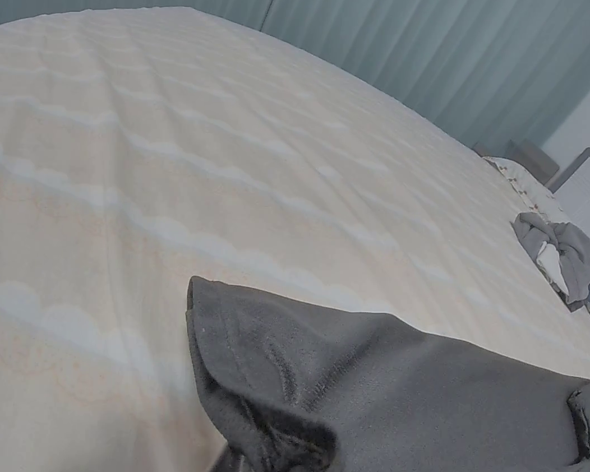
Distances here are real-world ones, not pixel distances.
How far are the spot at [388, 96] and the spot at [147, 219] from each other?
1.205 m

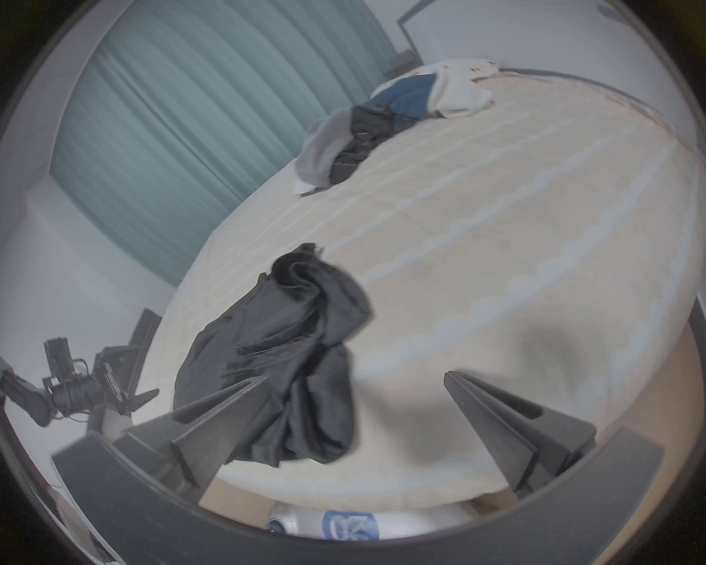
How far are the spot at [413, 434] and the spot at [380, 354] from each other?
0.057 m

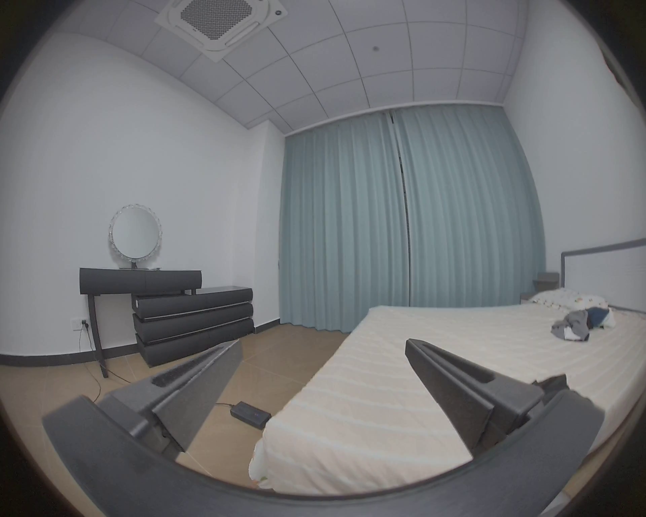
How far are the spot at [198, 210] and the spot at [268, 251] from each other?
0.969 m

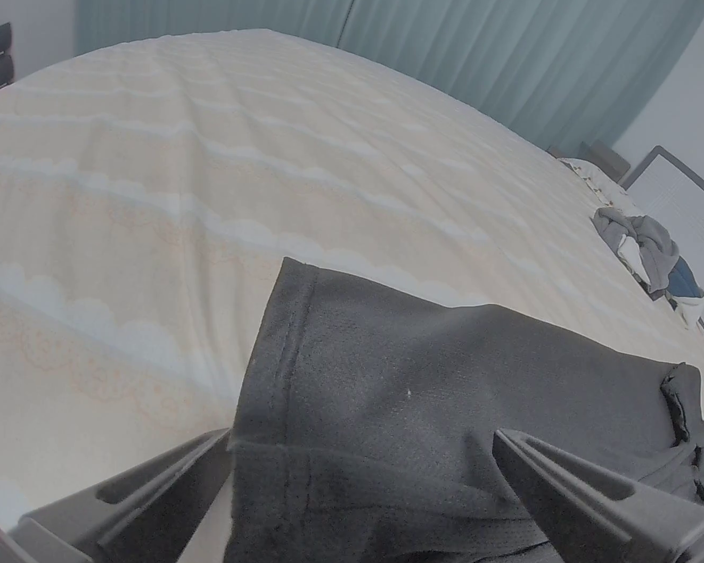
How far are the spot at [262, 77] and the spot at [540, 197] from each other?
0.476 m

